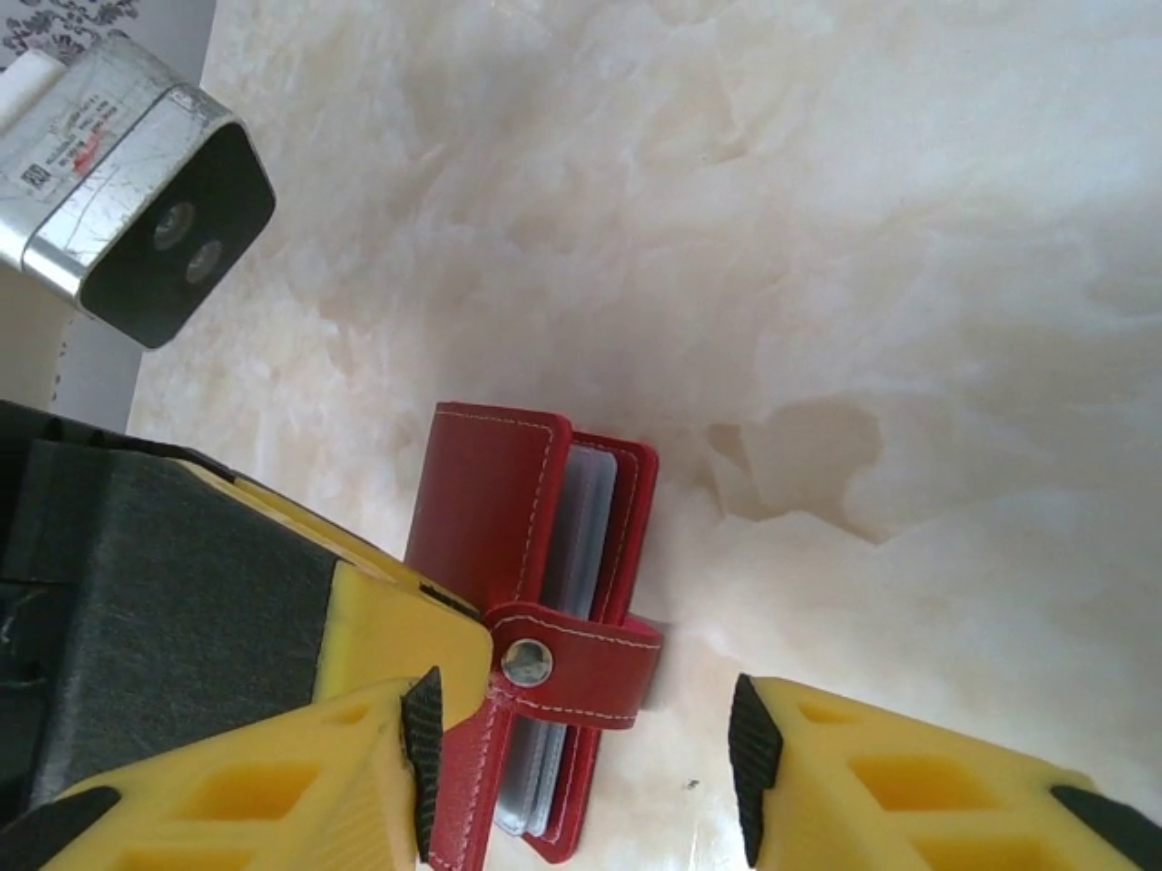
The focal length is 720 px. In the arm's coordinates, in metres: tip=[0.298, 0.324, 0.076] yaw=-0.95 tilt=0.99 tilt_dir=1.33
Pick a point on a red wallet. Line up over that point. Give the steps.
Red wallet: pixel (494, 463)
Where the gripper would land: (818, 680)
Offset right in the image ≈ -0.062 m
Offset up in the image ≈ 0.048 m
Image right, in the arm's axes = (cos(yaw), sin(yaw)) = (cos(-0.95), sin(-0.95)) = (0.582, -0.813)
Image up, in the arm's axes = (-sin(yaw), cos(yaw)) = (0.813, 0.582)
Move = offset right * image right + offset up * image up = -0.062 * (0.582, -0.813) + 0.048 * (0.813, 0.582) = (0.003, 0.078) m
Target = tip + move = (0.298, 0.324) + (0.003, 0.078) = (0.301, 0.402) m
Distance to move = sqrt(0.003^2 + 0.078^2) = 0.078 m
Lined up already (within 0.02 m)? 0.078 >= 0.02, so no
